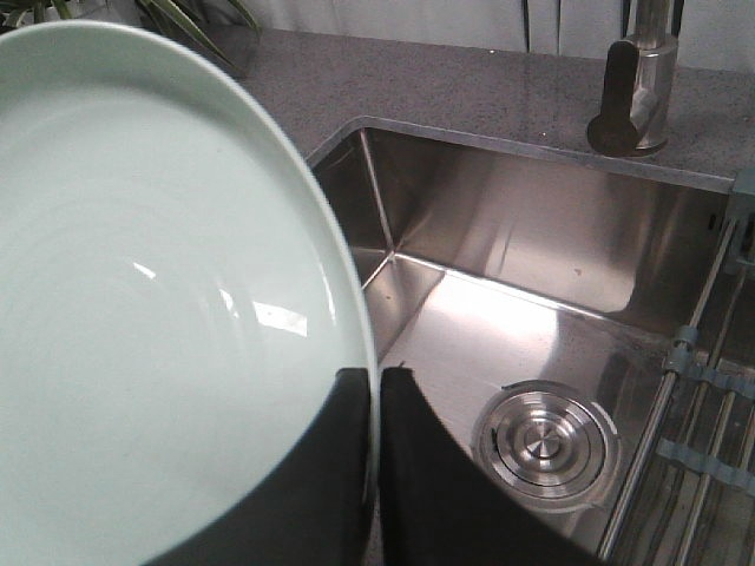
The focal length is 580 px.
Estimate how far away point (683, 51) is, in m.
0.595
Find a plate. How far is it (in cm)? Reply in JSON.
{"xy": [182, 307], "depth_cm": 15.2}
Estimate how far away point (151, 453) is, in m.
0.146
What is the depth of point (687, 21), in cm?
57.6
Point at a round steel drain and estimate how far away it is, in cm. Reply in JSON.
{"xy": [546, 441], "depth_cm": 56.4}
